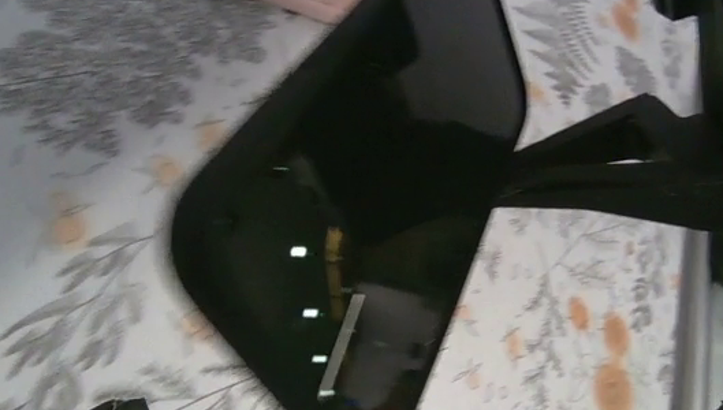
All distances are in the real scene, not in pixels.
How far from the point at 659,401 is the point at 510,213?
17.4cm

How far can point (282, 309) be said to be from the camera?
0.106 meters

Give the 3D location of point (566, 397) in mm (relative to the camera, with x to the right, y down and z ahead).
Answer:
(126, 117, 348)

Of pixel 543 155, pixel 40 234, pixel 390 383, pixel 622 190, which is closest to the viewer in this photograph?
pixel 390 383

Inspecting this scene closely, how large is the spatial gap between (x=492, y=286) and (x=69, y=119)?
0.765 feet

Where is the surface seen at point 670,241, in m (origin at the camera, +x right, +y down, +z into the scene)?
(0.256, 0.030, 0.466)

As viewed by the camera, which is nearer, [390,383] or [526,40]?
[390,383]

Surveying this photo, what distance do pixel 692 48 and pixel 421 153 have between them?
1.961 ft

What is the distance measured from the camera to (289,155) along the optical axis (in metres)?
0.115

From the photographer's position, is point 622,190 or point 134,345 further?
point 134,345

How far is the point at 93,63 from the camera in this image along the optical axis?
268 mm

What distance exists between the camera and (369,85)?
13.9 cm

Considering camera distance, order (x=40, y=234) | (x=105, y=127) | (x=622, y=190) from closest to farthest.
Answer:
(x=622, y=190), (x=40, y=234), (x=105, y=127)

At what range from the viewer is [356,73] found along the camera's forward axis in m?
0.135

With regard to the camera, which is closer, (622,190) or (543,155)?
(622,190)

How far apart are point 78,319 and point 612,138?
0.207 metres

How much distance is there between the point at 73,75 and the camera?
0.262m

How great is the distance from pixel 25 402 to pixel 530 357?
0.254 m

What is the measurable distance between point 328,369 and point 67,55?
0.214 meters

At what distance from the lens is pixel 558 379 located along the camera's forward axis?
0.350 metres

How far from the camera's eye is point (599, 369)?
1.216ft

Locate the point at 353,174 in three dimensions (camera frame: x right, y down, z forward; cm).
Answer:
(-0.1, -0.7, 12.9)

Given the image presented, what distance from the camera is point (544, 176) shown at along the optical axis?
0.606ft
